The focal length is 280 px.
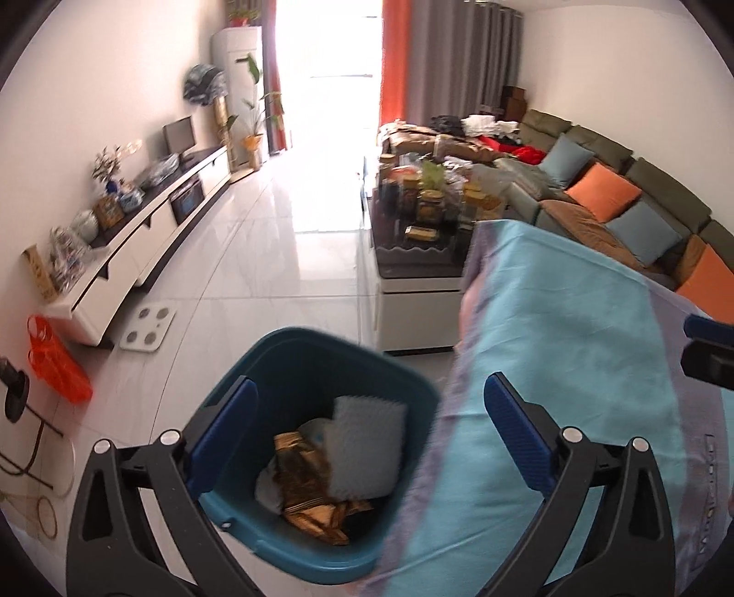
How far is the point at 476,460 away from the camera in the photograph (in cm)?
13.8

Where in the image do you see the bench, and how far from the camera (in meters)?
(551, 391), 0.158 meters

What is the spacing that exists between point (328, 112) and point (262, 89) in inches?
37.89

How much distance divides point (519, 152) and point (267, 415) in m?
2.615

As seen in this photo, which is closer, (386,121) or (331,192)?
(331,192)

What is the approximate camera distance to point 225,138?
2307mm

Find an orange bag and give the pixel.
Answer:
[58,363]

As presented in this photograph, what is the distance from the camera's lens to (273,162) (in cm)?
286.5

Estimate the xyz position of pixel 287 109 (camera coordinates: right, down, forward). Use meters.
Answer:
(-1.053, -2.380, 2.888)

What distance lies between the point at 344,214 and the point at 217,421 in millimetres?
1923

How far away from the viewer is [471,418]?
0.165m

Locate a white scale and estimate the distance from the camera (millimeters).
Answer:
(147, 329), 1056 millimeters

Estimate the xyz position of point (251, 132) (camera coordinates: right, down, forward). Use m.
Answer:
(-1.300, -1.794, 2.492)

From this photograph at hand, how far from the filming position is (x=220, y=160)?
2.117 m

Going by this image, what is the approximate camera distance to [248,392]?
3.77 inches

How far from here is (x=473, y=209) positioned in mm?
872

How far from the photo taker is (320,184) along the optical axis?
232.5 centimetres

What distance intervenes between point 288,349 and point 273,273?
1.224 m

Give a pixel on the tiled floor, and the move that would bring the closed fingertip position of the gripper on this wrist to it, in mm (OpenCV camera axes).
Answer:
(275, 257), offset (-526, -257, 1370)

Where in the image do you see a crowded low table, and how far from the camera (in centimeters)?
(427, 207), 92.7 centimeters

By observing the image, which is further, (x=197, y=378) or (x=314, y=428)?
(x=197, y=378)

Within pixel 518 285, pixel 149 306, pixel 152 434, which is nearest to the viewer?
pixel 518 285
